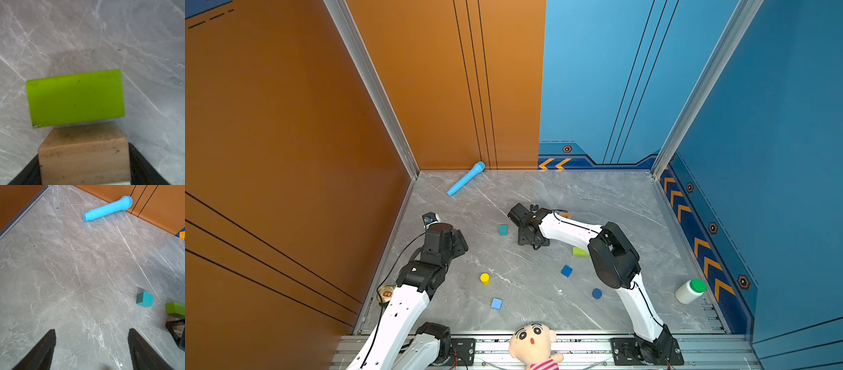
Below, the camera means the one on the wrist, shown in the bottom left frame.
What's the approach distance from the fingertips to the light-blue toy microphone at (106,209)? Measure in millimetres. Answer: 392
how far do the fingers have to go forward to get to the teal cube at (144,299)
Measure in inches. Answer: 6.3
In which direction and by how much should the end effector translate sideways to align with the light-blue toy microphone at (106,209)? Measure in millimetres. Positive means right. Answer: +60
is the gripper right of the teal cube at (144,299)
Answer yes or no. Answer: no
